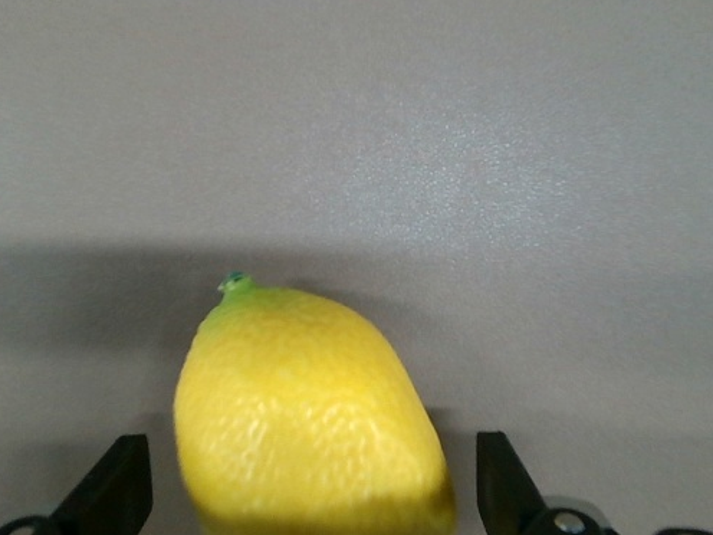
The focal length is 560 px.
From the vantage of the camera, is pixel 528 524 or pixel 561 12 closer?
pixel 528 524

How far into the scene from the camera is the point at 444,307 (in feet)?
0.543

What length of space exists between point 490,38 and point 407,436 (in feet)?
0.374

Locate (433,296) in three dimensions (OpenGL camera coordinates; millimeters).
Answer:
(23, -9, -165)

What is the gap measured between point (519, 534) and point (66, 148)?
152 mm

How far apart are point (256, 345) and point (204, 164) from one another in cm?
6.1

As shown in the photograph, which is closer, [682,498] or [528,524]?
[528,524]

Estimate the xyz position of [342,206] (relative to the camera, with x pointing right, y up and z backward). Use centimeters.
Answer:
(-0.4, 1.8, -16.2)

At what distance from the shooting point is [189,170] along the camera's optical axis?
159mm

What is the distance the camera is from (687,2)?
162 mm

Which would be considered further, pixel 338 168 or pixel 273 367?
pixel 338 168

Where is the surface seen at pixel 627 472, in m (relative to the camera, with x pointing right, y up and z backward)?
(0.083, -0.062, -0.172)

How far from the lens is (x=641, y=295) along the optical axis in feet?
0.552

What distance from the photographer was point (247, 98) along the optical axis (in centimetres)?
15.8

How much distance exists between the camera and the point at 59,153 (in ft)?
0.514

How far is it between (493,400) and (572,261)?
48 millimetres

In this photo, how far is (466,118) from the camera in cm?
16.2

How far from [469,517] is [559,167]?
108 mm

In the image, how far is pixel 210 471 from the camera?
0.395 feet

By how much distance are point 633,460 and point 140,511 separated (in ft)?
0.468

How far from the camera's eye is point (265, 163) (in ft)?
0.524
